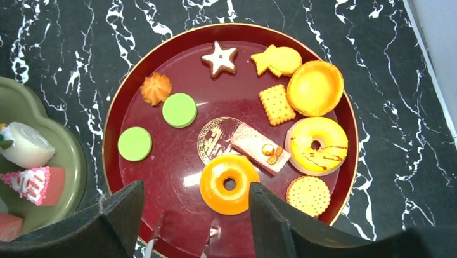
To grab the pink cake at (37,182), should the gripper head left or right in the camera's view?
left
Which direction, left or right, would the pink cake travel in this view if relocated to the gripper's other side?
right
